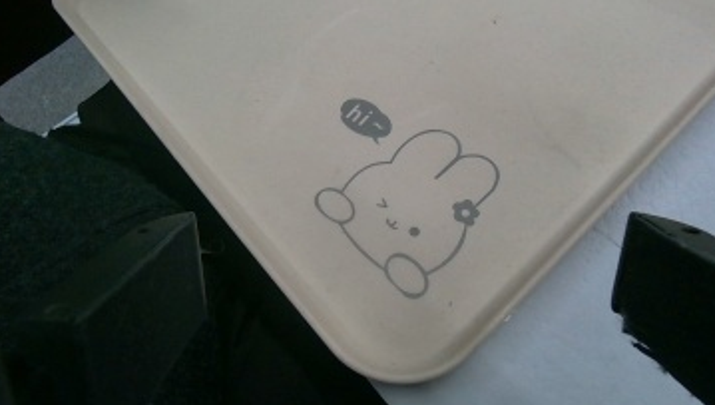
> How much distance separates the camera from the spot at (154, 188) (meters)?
0.251 m
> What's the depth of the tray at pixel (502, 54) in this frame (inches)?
8.9 in
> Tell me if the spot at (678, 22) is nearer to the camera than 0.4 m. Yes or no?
yes
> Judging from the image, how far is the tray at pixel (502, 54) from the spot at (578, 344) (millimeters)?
147 mm
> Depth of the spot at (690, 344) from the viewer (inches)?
3.0 in
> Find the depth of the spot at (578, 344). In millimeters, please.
158 mm
